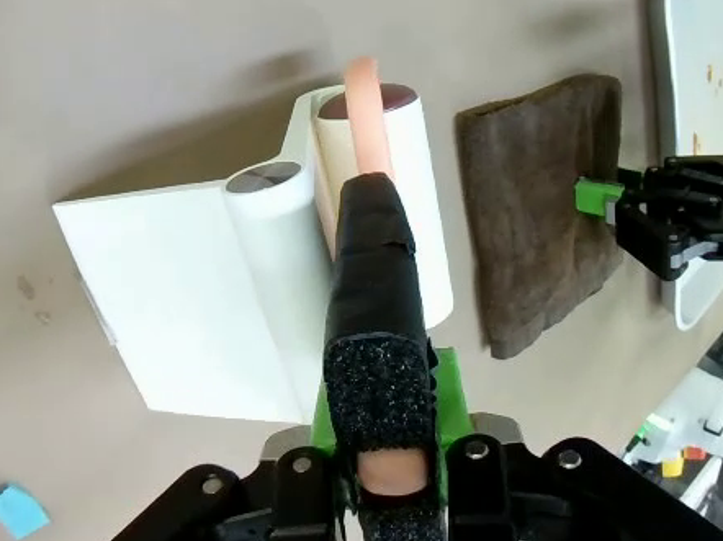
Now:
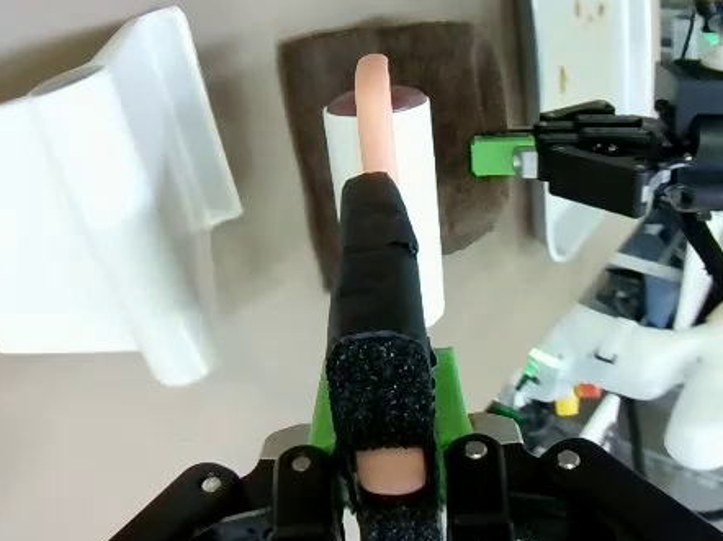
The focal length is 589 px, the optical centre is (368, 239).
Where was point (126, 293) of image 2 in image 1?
[302, 378]
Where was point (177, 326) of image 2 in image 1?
hidden
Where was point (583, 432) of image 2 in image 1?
[684, 493]
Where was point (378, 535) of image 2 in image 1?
on the gripper
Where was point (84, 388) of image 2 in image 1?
[227, 444]
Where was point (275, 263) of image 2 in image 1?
hidden
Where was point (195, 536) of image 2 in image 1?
on the gripper
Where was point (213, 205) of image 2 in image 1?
hidden
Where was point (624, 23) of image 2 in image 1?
out of view
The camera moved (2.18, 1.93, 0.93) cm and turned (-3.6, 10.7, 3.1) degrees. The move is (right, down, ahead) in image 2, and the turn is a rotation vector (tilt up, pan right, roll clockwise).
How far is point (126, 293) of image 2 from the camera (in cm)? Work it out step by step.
In image 1: (302, 378)
Lens distortion: too large to triangulate
Depth: about 17.6 cm
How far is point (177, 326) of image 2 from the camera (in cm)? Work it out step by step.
In image 1: hidden, so can't triangulate
Depth: about 18.5 cm
